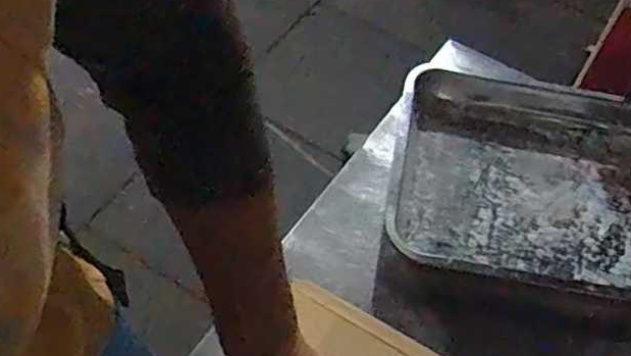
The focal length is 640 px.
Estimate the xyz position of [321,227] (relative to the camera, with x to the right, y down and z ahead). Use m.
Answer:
(0.007, 0.051, 0.657)

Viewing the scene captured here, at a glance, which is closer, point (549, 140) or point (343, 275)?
point (343, 275)

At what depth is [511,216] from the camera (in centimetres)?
66.3

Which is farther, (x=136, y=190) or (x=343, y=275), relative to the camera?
(x=343, y=275)

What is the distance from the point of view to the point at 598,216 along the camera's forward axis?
0.666 metres

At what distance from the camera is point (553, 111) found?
72.2 centimetres

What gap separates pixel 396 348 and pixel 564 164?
0.300 metres

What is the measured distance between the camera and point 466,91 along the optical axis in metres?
0.723

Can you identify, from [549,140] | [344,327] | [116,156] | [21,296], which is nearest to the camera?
[21,296]

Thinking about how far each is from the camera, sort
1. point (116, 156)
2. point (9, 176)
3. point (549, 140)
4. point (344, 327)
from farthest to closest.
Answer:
1. point (549, 140)
2. point (344, 327)
3. point (116, 156)
4. point (9, 176)

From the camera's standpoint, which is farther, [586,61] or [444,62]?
[586,61]

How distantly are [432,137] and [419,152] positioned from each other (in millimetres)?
28

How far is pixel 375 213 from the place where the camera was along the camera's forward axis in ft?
2.174

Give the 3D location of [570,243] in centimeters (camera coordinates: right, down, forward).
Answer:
(26.1, 6.7, 64.6)

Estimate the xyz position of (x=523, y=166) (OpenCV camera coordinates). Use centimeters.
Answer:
(22.9, -1.2, 69.8)

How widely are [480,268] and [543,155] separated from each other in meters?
0.198

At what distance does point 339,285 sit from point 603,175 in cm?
32.3

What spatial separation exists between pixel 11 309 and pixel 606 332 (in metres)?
0.543

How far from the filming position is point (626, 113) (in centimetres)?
70.7

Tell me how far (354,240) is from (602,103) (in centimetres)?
33.2

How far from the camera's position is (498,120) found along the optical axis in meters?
0.724

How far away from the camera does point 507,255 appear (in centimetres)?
63.8

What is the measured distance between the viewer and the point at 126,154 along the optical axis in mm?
423
